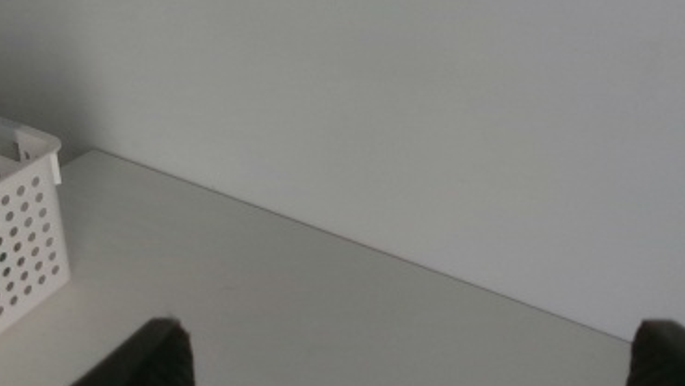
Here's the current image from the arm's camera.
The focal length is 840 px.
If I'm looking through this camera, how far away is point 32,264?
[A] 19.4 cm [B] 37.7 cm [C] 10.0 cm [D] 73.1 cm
D
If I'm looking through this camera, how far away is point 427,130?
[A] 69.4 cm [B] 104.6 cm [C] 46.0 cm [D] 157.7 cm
A
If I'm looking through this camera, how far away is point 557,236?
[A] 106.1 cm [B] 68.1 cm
B
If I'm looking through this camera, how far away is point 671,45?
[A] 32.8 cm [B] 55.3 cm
B
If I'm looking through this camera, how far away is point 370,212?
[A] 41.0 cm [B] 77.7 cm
B
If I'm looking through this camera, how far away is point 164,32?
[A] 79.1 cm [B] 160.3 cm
A
